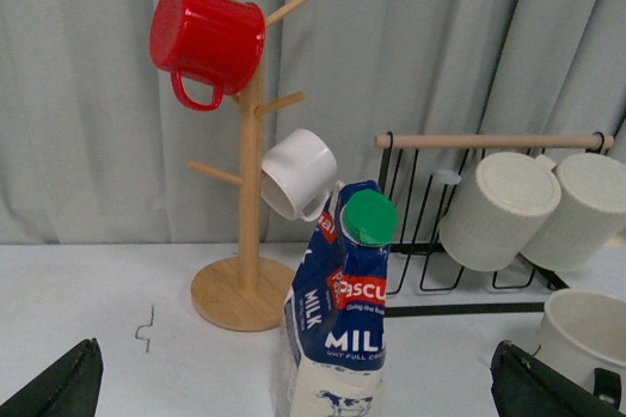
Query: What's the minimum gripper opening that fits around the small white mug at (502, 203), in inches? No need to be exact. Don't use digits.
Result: Three inches
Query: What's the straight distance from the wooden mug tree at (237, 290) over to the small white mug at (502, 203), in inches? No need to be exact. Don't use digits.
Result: Eleven inches
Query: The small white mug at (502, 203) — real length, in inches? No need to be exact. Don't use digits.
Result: Five inches
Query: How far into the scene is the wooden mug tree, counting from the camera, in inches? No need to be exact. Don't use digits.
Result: Twenty-one inches
